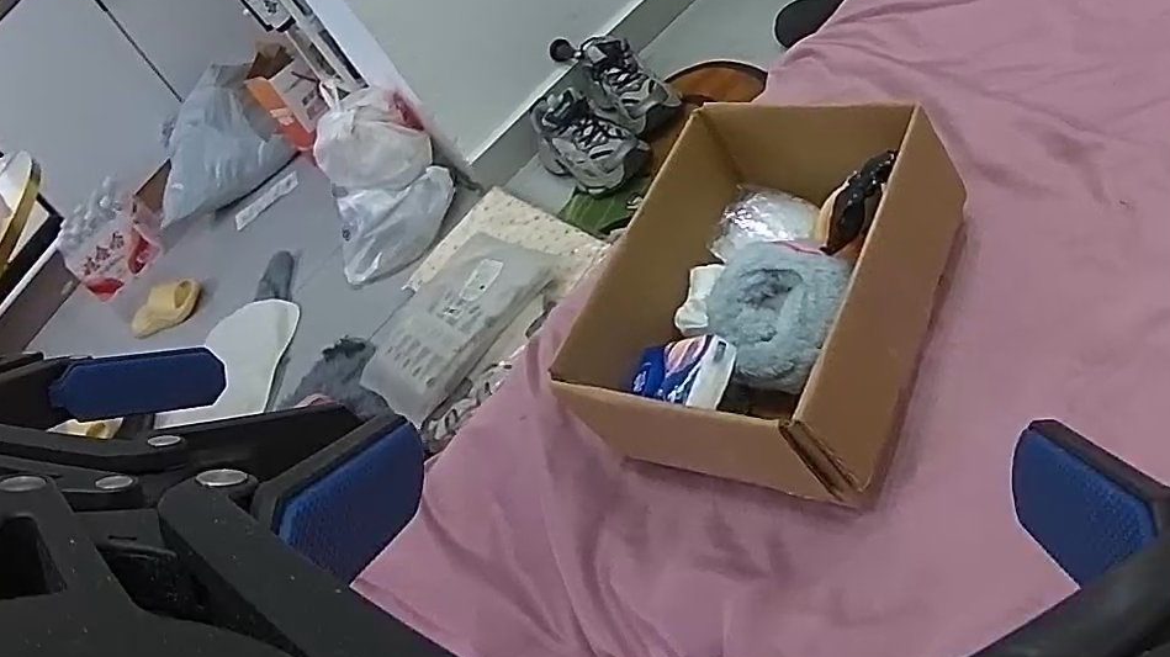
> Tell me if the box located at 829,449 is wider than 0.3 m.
No
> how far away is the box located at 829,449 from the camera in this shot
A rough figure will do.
41 cm
